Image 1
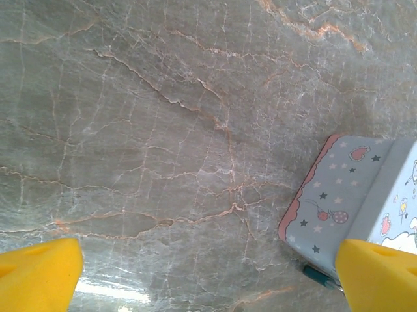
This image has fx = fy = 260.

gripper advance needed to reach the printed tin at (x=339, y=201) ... 0.110 m
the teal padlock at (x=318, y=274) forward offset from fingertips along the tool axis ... 0.116 m
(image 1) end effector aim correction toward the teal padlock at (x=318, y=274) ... right by 0.114 m; down by 0.152 m
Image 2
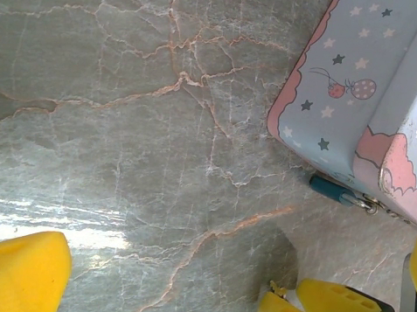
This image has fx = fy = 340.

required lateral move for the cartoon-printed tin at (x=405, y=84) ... right
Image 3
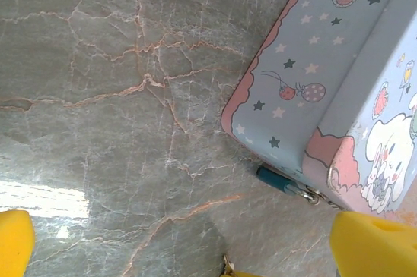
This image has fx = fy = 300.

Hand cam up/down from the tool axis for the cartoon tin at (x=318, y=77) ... up
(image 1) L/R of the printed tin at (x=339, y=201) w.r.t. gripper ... right
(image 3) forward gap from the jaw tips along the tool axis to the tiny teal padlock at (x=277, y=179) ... 0.112 m
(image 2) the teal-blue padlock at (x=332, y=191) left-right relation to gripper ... right
